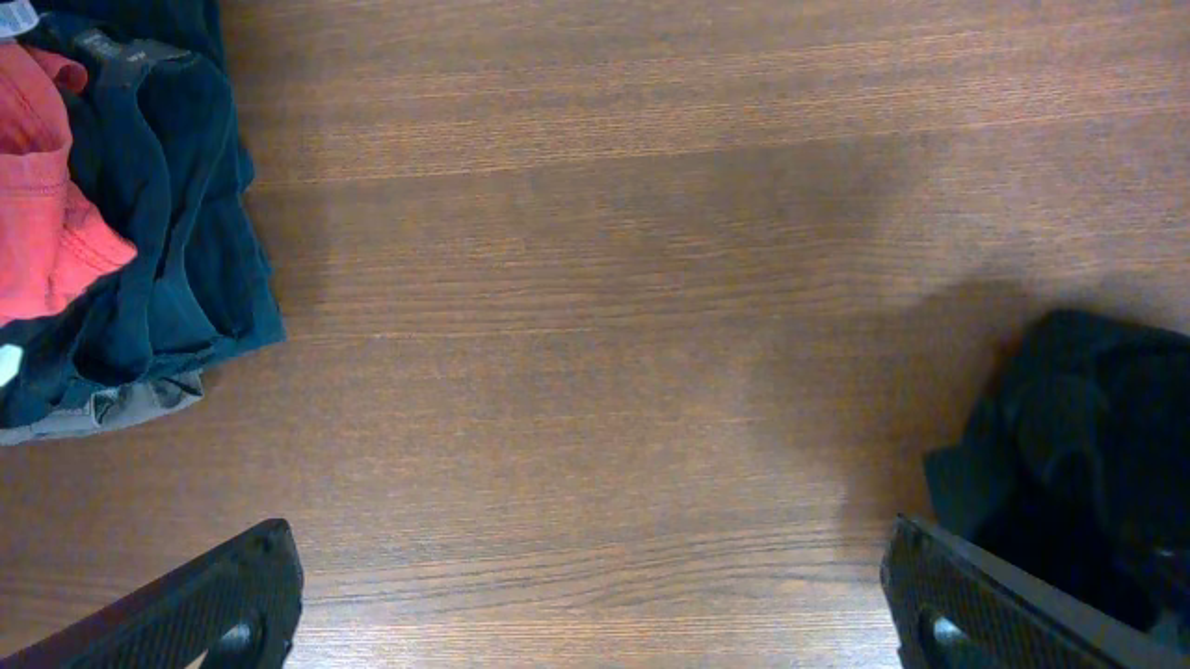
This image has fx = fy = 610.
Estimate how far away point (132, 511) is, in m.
0.386
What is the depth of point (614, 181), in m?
0.378
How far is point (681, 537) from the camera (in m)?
0.367
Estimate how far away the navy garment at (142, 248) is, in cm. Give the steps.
Physical size ≈ 18.4 cm
Edges: (142, 39), (142, 380)
Apparent size = 380 - 39 = 341 px
Depth = focal length · physical size / apparent size = 610 · 18.4 / 341 = 32.9 cm
